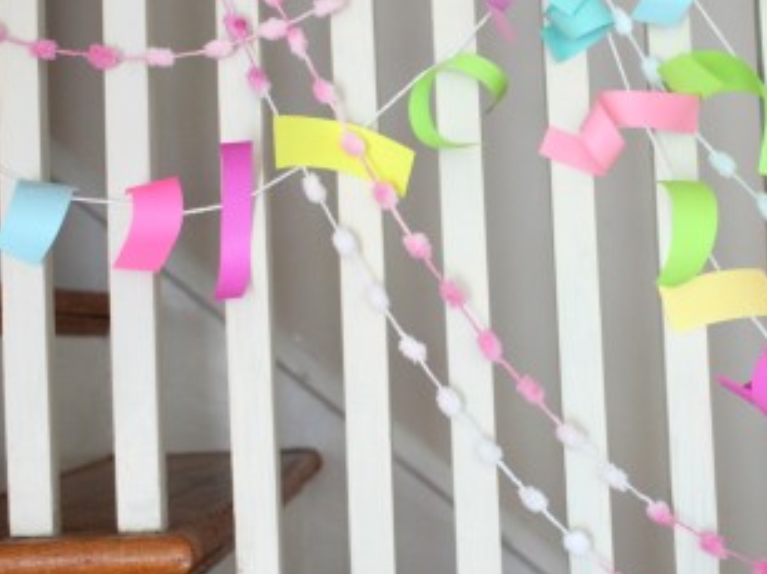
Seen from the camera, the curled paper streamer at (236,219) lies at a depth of 107 centimetres.
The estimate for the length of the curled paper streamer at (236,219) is 11 centimetres.
